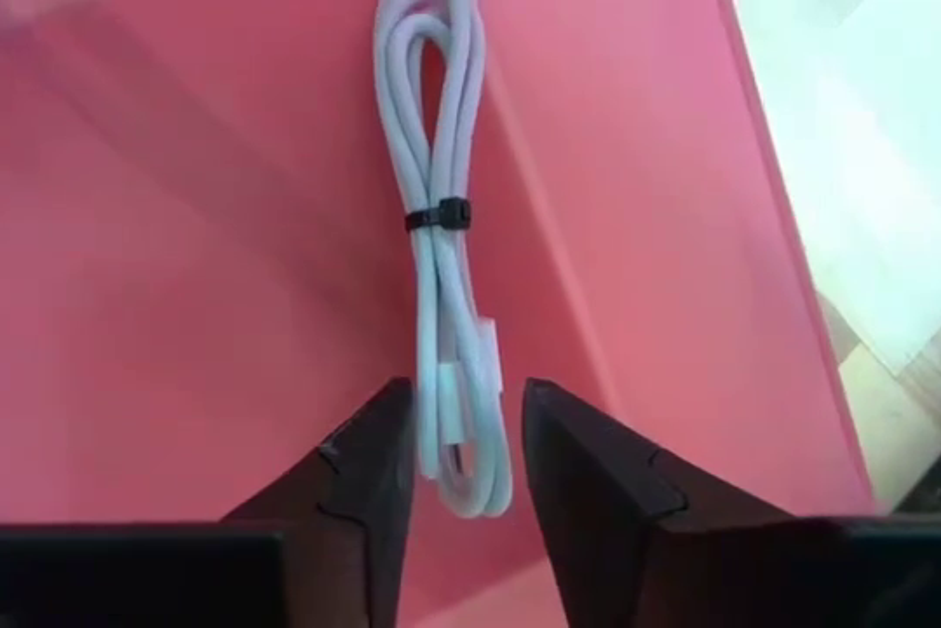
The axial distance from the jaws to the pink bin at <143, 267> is 2.6 centimeters.
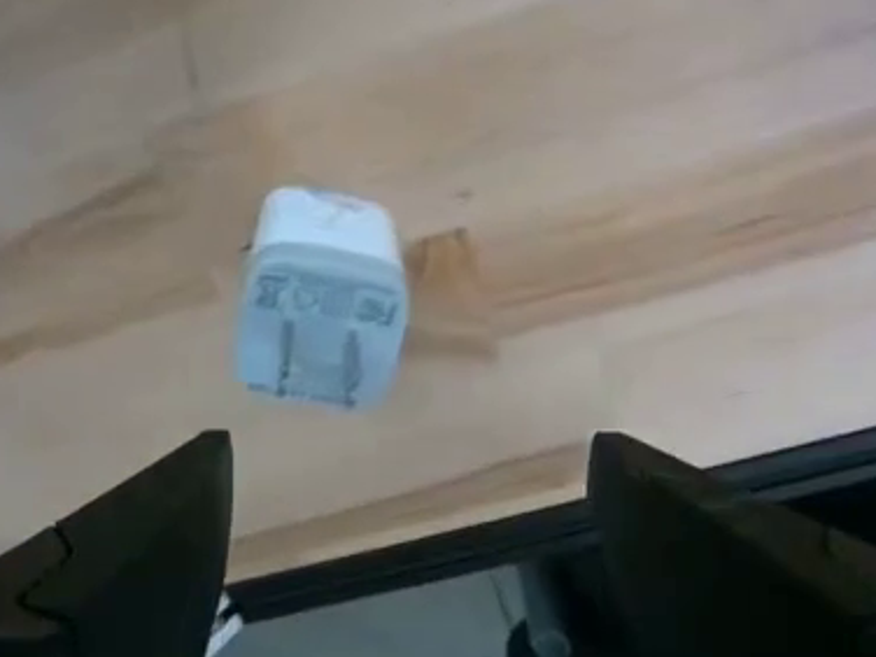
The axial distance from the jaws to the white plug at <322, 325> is 4.2 centimeters.
